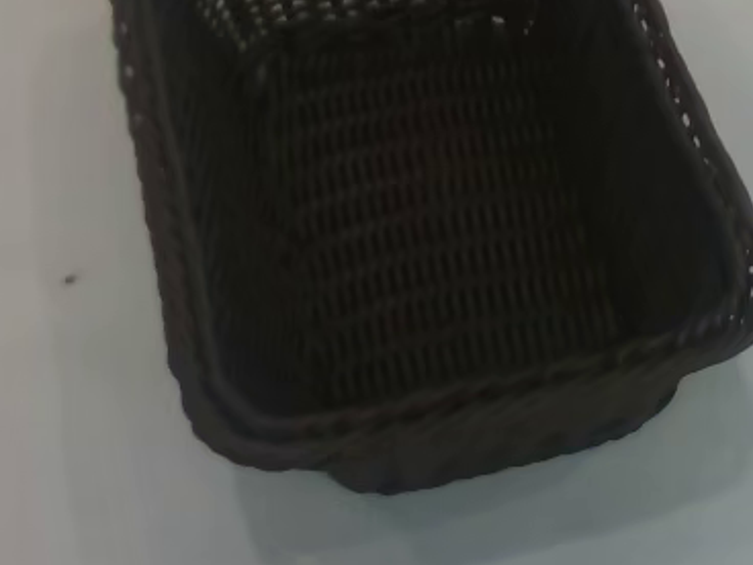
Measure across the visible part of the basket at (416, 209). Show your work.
True size ≈ 19.3 cm
Edges: (147, 226), (714, 127)
Size in pixels = √((714 − 147)² + (226 − 127)²) = 576 px
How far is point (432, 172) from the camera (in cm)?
54.3
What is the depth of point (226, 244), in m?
0.433
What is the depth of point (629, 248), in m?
0.488
